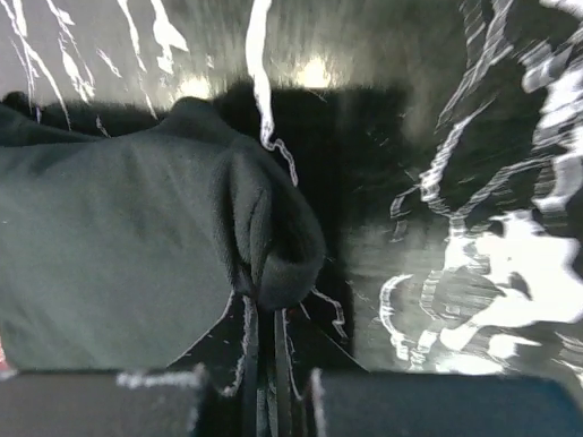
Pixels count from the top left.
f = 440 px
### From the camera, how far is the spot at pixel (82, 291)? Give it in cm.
22.0

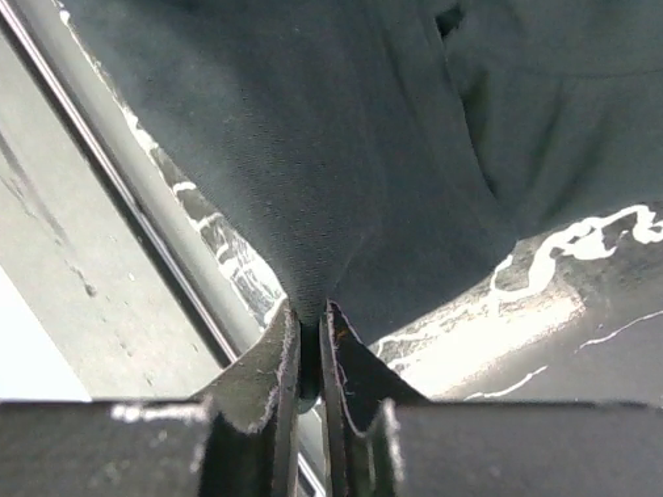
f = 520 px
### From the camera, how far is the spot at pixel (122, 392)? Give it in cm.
38.7

